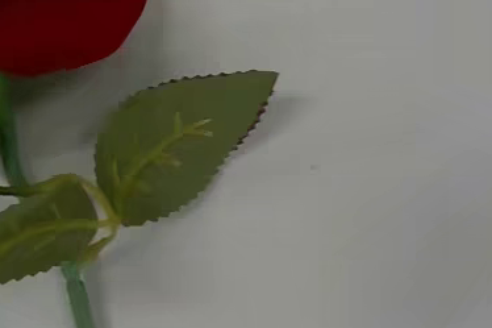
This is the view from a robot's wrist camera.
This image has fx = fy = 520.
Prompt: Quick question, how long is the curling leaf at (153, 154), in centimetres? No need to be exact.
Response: 5

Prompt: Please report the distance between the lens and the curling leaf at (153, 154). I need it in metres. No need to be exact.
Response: 0.13

